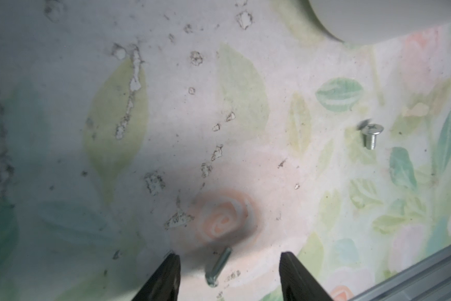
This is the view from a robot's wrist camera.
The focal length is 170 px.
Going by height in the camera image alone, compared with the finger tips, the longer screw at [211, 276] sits lower.
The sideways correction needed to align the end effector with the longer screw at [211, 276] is 0.5in left.
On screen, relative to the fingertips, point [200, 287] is lower.
